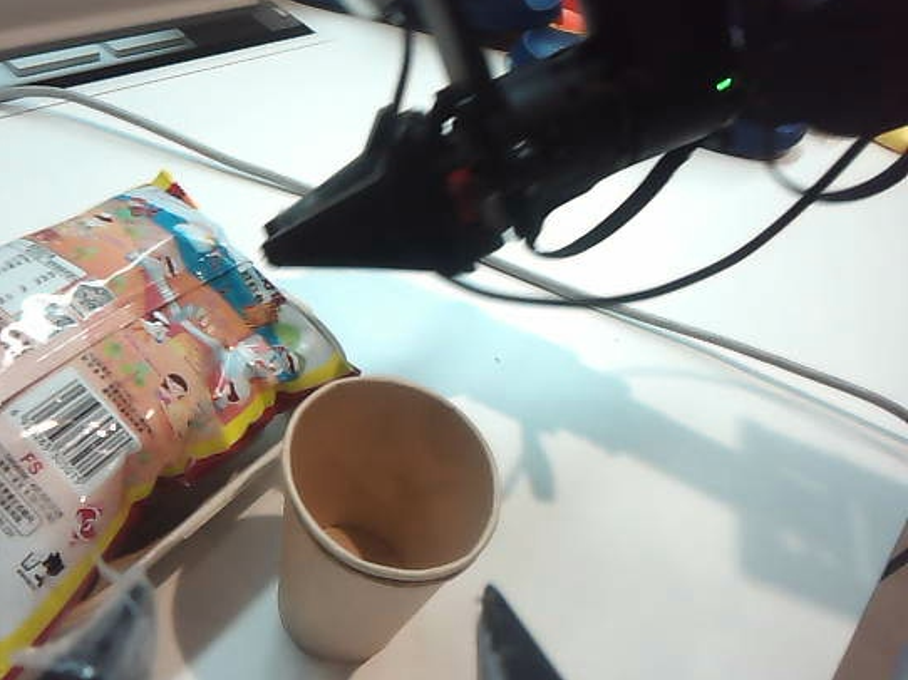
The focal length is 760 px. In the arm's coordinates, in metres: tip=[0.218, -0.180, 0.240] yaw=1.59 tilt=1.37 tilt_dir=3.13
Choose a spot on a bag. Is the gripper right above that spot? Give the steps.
Bag: at (56, 409)
Where the gripper would land: below the image
Gap right in the image ≈ -0.083 m
Gap up in the image ≈ 0.117 m
Image right, in the arm's axes = (cos(yaw), sin(yaw)) = (cos(1.59), sin(1.59)) = (-0.019, 1.000)
Image up, in the arm's axes = (-sin(yaw), cos(yaw)) = (-1.000, -0.019)
Move = gap right × image right + gap up × image up = -0.083 × (-0.019, 1.000) + 0.117 × (-1.000, -0.019) = (-0.115, -0.085) m
Target = tip + move = (0.218, -0.180) + (-0.115, -0.085) = (0.103, -0.265) m
Distance to move = √((-0.115)² + (-0.085)²) = 0.143 m
Lined up (within 0.02 m)? 0.143 ≥ 0.02, so no
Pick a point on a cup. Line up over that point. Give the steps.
Cup: at (387, 516)
Where the gripper would land: below the image
Gap right in the image ≈ 0.036 m
Gap up in the image ≈ 0.138 m
Image right, in the arm's axes = (cos(yaw), sin(yaw)) = (cos(1.59), sin(1.59)) = (-0.019, 1.000)
Image up, in the arm's axes = (-sin(yaw), cos(yaw)) = (-1.000, -0.019)
Move = gap right × image right + gap up × image up = 0.036 × (-0.019, 1.000) + 0.138 × (-1.000, -0.019) = (-0.139, 0.033) m
Target = tip + move = (0.218, -0.180) + (-0.139, 0.033) = (0.079, -0.147) m
Distance to move = √((-0.139)² + 0.033²) = 0.143 m
Lined up before the move (within 0.02 m)? 0.143 ≥ 0.02, so no
